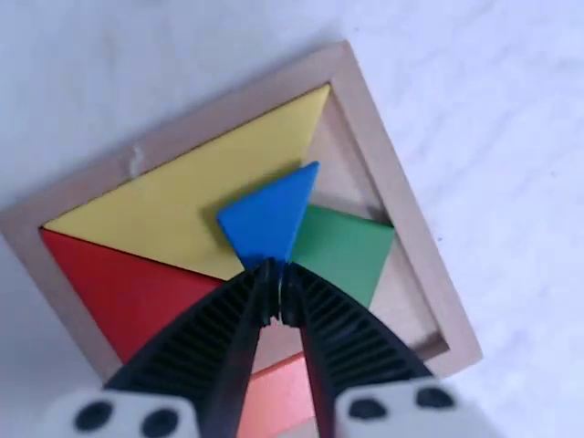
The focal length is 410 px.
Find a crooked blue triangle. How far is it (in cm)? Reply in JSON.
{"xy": [269, 214], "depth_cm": 12.5}
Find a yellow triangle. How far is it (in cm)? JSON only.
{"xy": [192, 210], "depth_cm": 12.8}
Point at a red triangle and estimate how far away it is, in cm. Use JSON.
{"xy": [129, 292], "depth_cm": 13.1}
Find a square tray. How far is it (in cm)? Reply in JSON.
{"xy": [401, 195], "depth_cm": 13.4}
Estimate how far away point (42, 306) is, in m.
0.14
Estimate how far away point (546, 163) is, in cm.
14.4
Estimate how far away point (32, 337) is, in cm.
13.9
